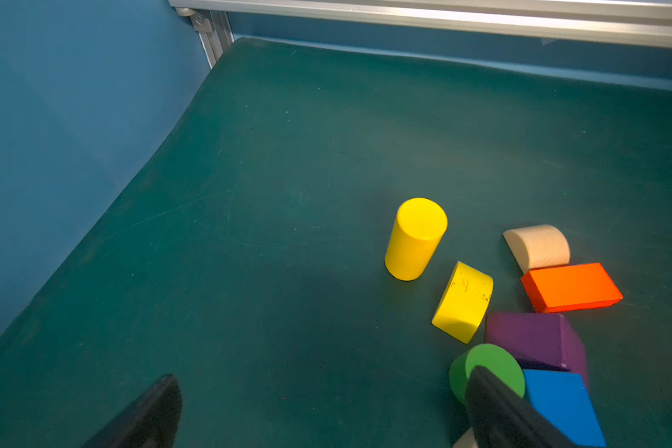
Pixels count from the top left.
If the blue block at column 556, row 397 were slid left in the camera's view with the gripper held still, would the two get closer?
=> yes
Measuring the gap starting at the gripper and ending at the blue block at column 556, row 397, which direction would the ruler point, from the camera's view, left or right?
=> right
